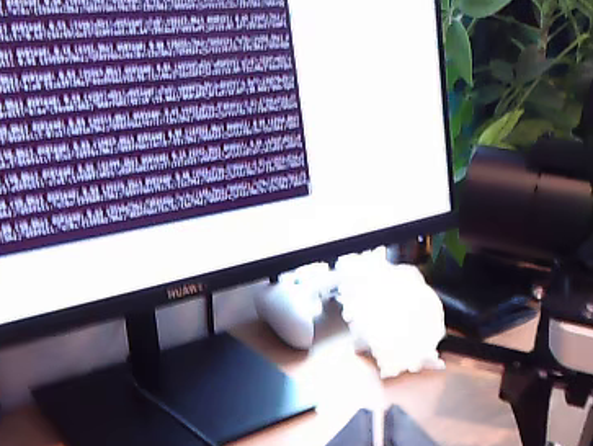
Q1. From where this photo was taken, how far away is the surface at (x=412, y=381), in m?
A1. 0.638 m

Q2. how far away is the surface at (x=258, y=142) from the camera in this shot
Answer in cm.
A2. 57.0 cm

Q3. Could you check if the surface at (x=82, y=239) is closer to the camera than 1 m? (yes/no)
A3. yes

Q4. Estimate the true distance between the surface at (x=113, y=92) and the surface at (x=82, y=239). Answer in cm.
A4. 10.0 cm

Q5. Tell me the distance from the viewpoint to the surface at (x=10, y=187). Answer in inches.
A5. 19.0 in

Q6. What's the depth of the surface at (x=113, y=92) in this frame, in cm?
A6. 50.9 cm

